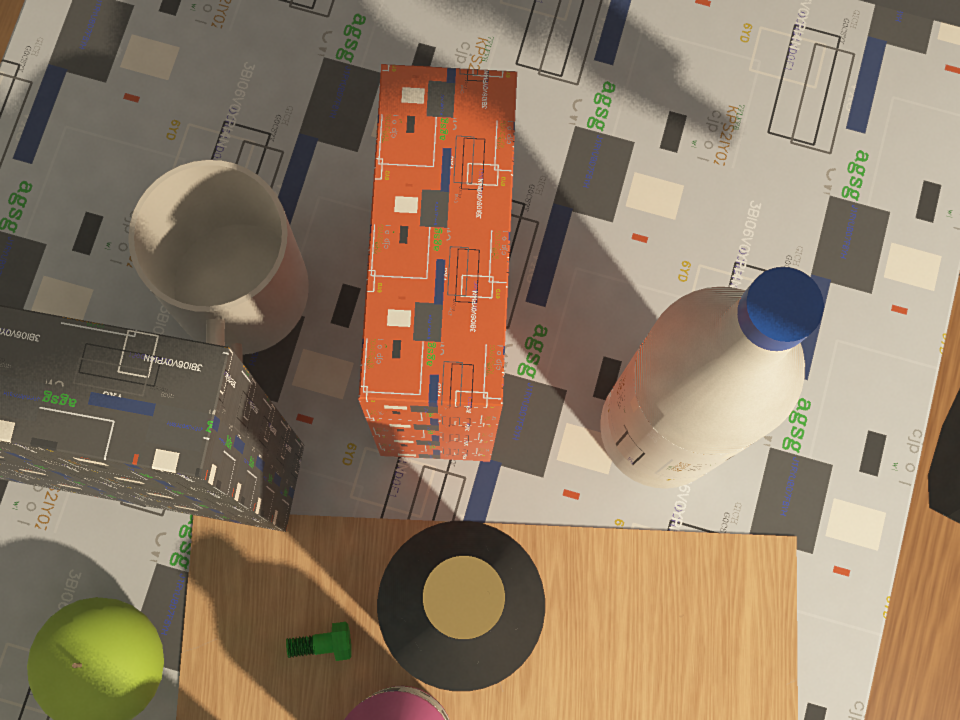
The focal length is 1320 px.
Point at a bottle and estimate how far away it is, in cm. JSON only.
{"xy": [711, 378], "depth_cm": 57.9}
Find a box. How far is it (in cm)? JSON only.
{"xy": [438, 261], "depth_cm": 61.8}
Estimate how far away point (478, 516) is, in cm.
79.0
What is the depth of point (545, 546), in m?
0.785
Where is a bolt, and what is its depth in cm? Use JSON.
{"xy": [323, 643], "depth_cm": 75.6}
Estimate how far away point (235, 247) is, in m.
0.817
